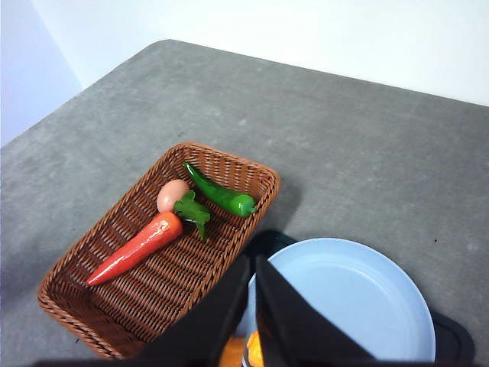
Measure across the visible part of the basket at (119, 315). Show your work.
True size ~ 29.3 cm
Edges: (75, 334), (248, 160)
Apparent size = sqrt((248 - 75)**2 + (334 - 160)**2) = 245 px
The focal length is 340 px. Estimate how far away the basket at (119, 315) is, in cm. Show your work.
Depth = focal length * true size / apparent size = 340 * 29.3 / 245 = 40.7 cm
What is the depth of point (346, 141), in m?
0.580
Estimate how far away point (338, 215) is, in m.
0.486
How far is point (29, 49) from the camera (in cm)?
102.0
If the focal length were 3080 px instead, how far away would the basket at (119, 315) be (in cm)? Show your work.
Depth = focal length * true size / apparent size = 3080 * 29.3 / 245 = 368.3 cm
